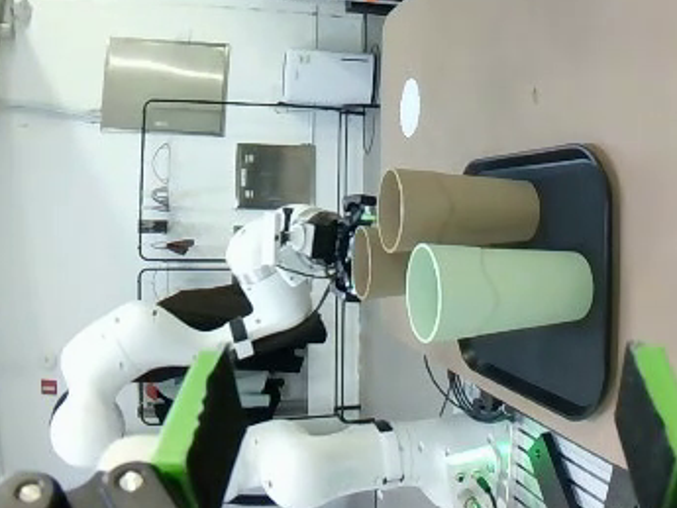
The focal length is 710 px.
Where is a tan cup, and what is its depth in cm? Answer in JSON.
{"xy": [422, 206], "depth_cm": 68.1}
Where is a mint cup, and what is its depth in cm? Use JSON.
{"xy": [462, 291], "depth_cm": 58.0}
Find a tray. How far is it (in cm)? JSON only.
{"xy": [558, 367], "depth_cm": 68.4}
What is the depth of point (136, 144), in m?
4.365
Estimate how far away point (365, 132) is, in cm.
475.9
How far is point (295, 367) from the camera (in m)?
4.385
